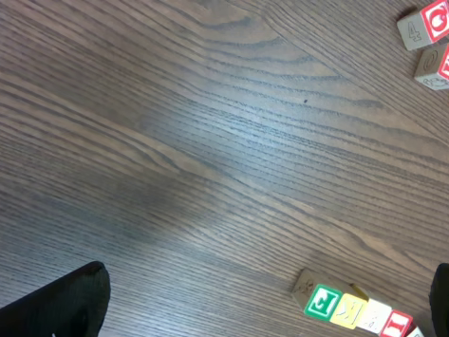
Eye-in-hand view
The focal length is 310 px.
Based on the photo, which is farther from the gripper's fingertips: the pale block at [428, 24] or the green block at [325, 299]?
The pale block.

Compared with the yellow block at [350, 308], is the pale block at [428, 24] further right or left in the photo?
Right.

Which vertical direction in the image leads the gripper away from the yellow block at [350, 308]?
Up.

